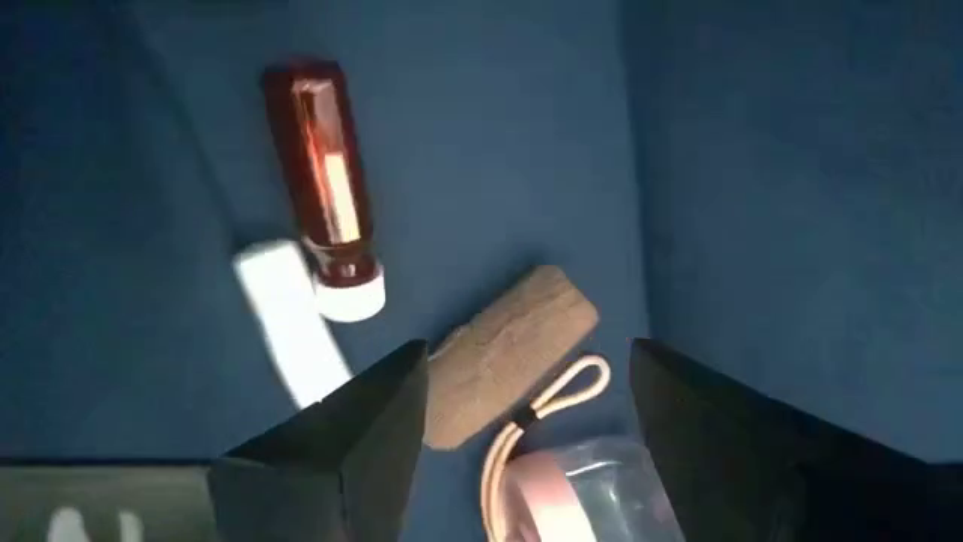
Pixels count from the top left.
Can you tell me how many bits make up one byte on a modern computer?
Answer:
One byte is made up of eight bits.
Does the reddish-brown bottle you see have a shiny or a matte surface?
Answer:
Shiny, with bright reflections
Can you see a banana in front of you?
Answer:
No, there isn't one
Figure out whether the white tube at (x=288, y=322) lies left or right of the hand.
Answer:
left
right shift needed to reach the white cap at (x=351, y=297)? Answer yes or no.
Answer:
no
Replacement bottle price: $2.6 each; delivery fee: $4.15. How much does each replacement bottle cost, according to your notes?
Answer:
Each replacement bottle costs $2.6.
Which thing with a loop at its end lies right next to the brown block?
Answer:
A pale cord with a looped end lies next to the brown block.
